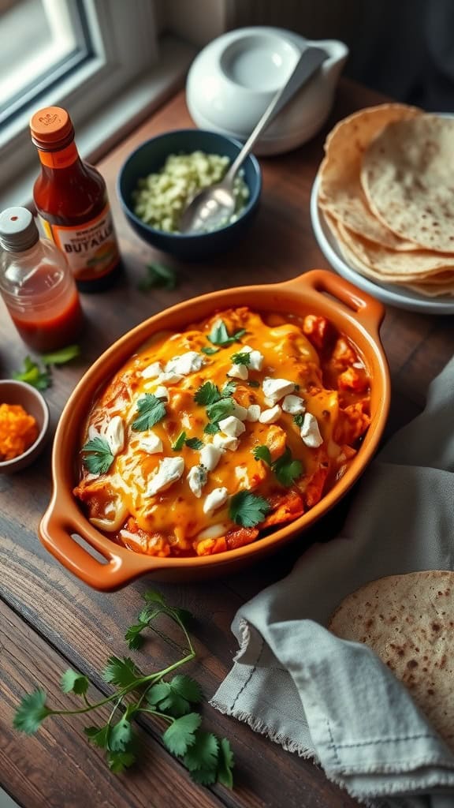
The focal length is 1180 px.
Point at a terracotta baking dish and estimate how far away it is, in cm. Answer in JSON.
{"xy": [66, 442], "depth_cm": 82.2}
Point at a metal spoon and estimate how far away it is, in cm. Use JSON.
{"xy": [223, 192], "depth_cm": 98.2}
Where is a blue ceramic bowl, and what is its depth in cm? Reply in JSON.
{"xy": [156, 162], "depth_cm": 100.7}
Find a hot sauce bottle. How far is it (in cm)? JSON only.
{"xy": [73, 202], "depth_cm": 87.6}
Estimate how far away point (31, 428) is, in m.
0.88
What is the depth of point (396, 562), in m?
0.82
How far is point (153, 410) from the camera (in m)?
0.82
